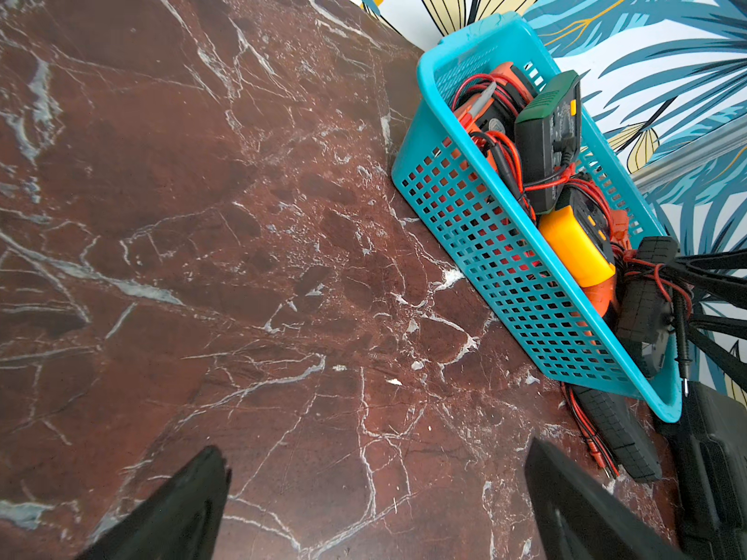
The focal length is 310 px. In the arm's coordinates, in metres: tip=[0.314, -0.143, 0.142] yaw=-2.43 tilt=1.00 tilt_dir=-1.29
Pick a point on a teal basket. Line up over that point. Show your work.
Teal basket: at (448, 183)
Going straight down, the gripper lands at: (263, 438)
Offset right in the picture ≈ 0.109 m
Offset up in the picture ≈ 0.181 m
Picture right, in the arm's axes = (cos(yaw), sin(yaw)) = (cos(-2.43), sin(-2.43)) = (-0.757, -0.653)
Picture up, in the arm's axes = (-sin(yaw), cos(yaw)) = (0.653, -0.757)
Move = offset right × picture right + offset up × picture up = 0.109 × (-0.757, -0.653) + 0.181 × (0.653, -0.757) = (0.036, -0.208) m
New position = tip + move = (0.314, -0.143) + (0.036, -0.208) = (0.350, -0.351) m
Length of the move = √(0.036² + (-0.208)²) = 0.211 m
Lined up already (within 0.02 m)? 0.211 ≥ 0.02, so no
